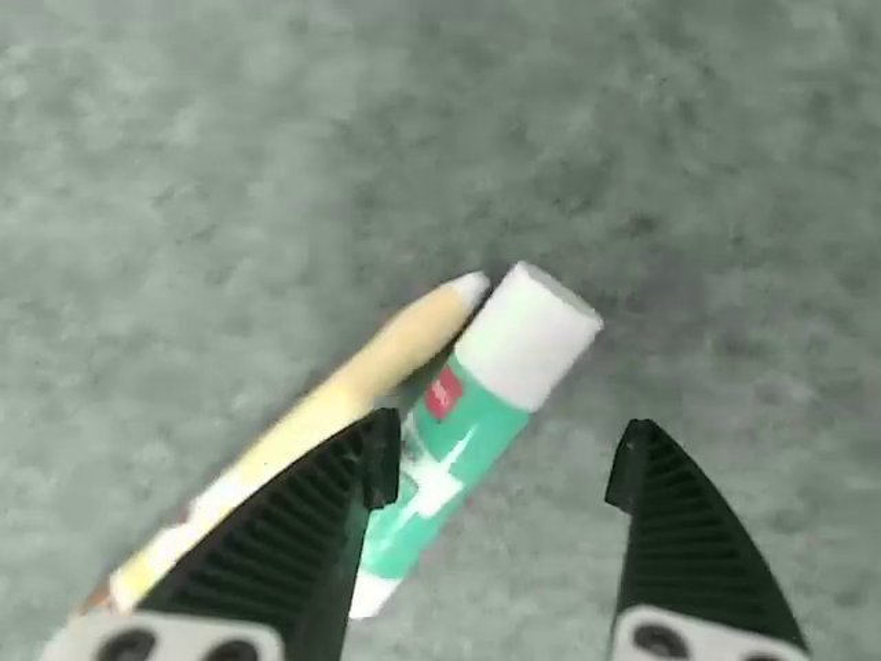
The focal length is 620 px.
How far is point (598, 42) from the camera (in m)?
0.118
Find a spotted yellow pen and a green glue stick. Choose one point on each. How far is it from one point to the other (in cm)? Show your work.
Spotted yellow pen: pixel (346, 393), depth ≈ 14.0 cm
Green glue stick: pixel (475, 393), depth ≈ 12.3 cm
Offset in the image plane ≈ 2.9 cm
Depth offset = 14.0 - 12.3 = 1.7 cm
Total distance = √(offset in the image plane² + depth offset²) = √(2.9² + 1.7²) = 3.4 cm
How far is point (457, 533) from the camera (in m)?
0.147
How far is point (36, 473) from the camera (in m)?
0.165
